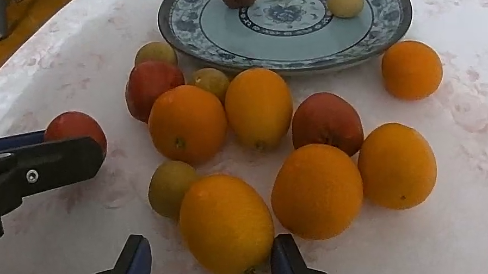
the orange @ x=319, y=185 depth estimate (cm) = 10.8
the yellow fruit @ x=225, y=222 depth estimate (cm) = 10.8
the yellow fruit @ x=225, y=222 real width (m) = 0.031
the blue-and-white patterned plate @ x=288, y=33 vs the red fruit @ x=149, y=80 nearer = red fruit
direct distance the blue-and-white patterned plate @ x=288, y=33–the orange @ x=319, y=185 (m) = 0.129
